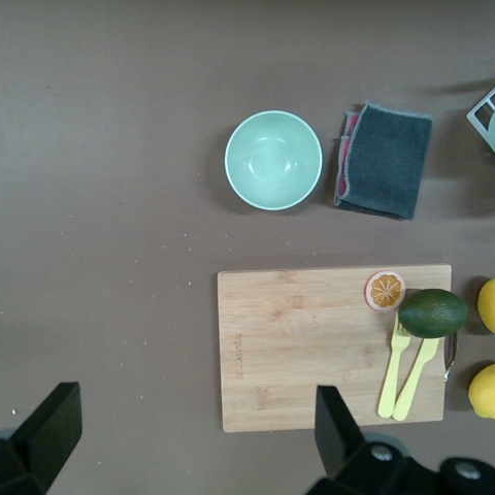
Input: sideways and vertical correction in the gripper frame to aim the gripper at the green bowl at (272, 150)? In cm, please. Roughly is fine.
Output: Aligning the claw with the green bowl at (272, 150) in the gripper's frame takes 7 centimetres to the right and 15 centimetres up.
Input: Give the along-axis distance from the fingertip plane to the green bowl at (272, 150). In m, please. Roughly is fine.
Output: Still 0.38 metres.
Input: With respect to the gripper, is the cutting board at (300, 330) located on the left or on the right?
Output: Should be right.
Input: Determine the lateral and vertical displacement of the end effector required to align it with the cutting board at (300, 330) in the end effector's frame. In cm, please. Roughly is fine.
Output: It's 12 centimetres to the right and 10 centimetres down in the gripper's frame.
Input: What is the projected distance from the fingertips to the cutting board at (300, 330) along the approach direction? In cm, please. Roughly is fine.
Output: Approximately 39 centimetres.
